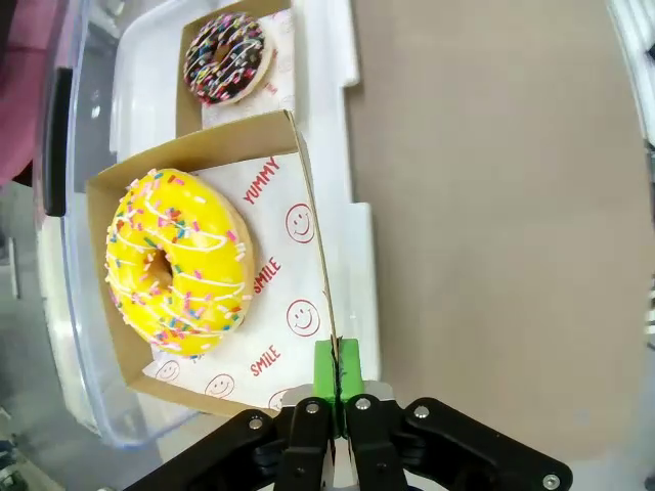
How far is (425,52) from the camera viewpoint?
0.281m

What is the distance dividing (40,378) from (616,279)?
11.060ft

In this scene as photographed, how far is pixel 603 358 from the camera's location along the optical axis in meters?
0.251

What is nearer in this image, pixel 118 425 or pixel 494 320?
pixel 118 425

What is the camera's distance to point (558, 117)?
0.250 meters

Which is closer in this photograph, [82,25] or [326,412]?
[326,412]

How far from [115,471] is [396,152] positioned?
274.9 cm

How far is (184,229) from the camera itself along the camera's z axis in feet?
0.498

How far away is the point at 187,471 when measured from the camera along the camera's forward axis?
0.075 meters

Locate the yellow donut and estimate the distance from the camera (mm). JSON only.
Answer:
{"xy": [180, 260], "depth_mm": 153}

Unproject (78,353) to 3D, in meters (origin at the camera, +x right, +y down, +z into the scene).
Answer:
(-0.172, 0.071, 0.208)

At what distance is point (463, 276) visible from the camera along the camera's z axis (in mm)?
289

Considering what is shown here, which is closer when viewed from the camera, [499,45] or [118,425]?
[118,425]

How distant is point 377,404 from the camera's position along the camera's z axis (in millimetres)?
100

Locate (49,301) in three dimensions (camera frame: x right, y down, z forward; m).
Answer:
(-0.206, 0.038, 0.218)

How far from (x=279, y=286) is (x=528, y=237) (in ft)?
0.688

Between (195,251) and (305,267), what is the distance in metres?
0.050

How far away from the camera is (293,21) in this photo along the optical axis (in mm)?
300
